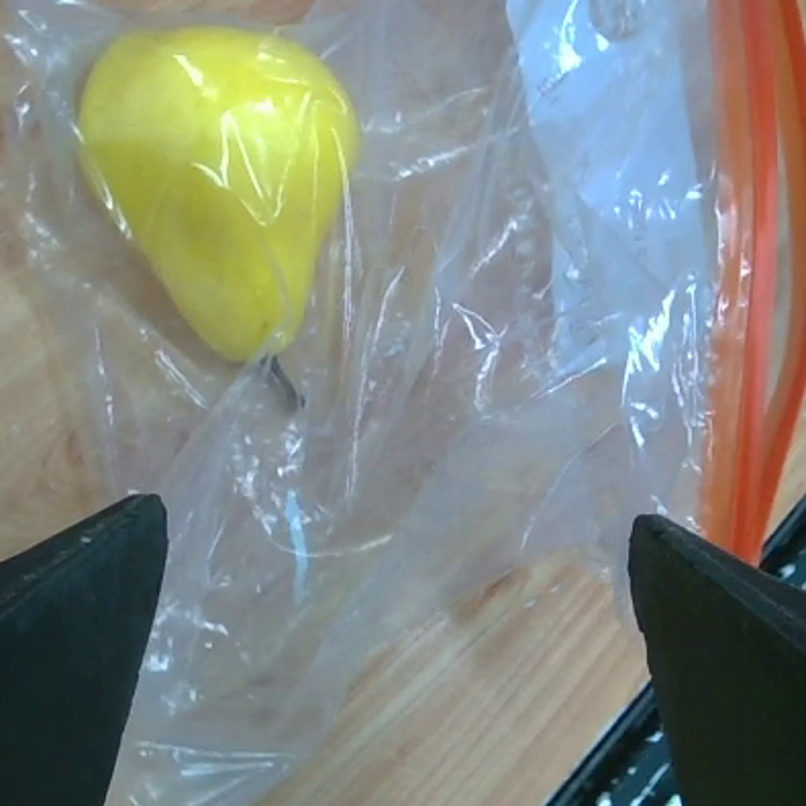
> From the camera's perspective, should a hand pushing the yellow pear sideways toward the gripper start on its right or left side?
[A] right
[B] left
B
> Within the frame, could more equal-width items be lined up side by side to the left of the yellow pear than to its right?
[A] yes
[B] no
B
